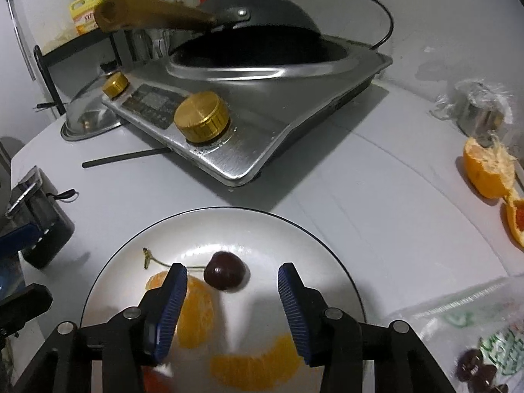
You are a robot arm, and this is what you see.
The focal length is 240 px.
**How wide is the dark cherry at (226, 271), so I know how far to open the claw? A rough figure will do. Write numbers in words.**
twenty-five millimetres

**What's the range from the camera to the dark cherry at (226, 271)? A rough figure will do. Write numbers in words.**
one hundred forty-six millimetres

